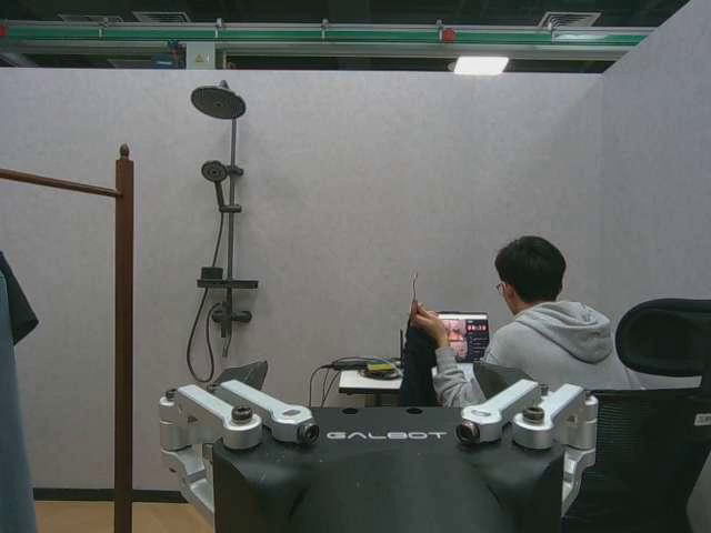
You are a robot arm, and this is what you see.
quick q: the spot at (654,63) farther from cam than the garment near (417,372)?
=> Yes.
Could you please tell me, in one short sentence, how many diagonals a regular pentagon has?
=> A regular pentagon has five diagonals.
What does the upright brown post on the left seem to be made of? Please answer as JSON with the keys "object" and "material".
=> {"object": "upright brown post", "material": "wood"}
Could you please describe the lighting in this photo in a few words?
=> Dim, fairly even indoor light
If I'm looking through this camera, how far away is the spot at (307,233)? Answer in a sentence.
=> It's roughly 2.15 meters from the lens.
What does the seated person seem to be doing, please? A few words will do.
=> Holding up a dark item on a hanger
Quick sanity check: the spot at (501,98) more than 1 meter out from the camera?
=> Yes.
